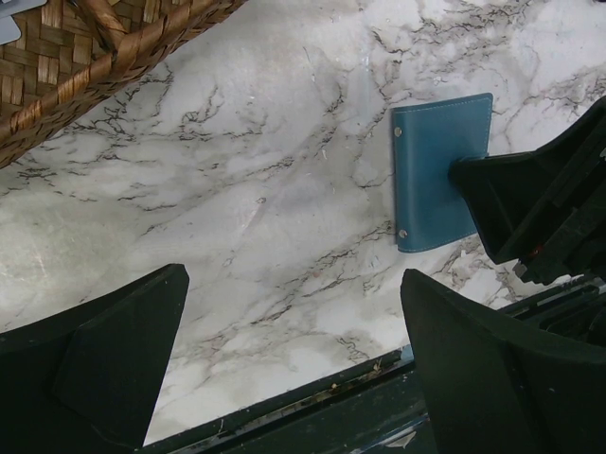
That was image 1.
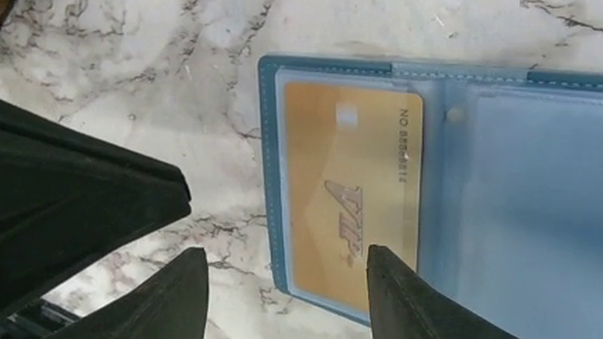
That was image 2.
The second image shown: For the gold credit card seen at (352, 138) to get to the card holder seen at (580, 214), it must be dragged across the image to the right.
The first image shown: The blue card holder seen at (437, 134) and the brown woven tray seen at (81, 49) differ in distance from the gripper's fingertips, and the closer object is the brown woven tray.
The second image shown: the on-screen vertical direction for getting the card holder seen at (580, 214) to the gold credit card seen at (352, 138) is up
